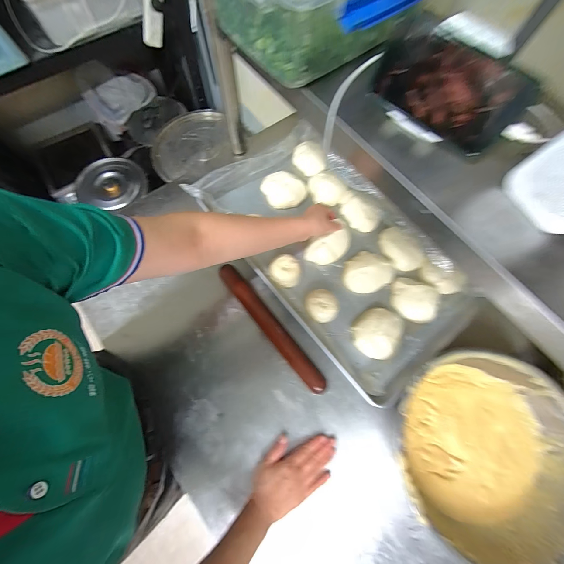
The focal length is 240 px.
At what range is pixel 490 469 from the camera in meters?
0.443

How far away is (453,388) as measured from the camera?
1.575 feet

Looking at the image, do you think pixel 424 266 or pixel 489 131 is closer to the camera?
pixel 489 131

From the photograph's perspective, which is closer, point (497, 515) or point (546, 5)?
point (546, 5)

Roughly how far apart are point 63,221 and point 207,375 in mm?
374

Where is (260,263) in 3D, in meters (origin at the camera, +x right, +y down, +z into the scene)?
(-0.047, -0.040, 0.539)

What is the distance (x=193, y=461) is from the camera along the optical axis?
44.9cm

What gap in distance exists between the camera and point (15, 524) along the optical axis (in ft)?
0.509

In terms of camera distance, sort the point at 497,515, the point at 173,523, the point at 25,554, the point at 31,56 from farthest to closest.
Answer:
the point at 173,523 → the point at 31,56 → the point at 497,515 → the point at 25,554

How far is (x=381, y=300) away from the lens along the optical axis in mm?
544

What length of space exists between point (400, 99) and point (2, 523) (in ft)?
1.669

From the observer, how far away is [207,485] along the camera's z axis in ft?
1.450

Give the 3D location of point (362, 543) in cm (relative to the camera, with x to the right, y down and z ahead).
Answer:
(15.1, 48.8, 45.4)

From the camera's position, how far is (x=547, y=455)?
44.2cm

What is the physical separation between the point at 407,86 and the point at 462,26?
59 millimetres

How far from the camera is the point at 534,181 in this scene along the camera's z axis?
0.882 ft

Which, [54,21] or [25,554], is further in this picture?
[54,21]

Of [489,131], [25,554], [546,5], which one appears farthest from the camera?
[546,5]

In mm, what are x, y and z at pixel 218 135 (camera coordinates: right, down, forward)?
(-309, -715, 1191)

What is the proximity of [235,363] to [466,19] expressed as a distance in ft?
1.887

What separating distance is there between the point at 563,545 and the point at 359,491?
0.304 metres

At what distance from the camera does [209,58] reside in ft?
3.595

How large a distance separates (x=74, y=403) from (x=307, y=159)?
64.1cm
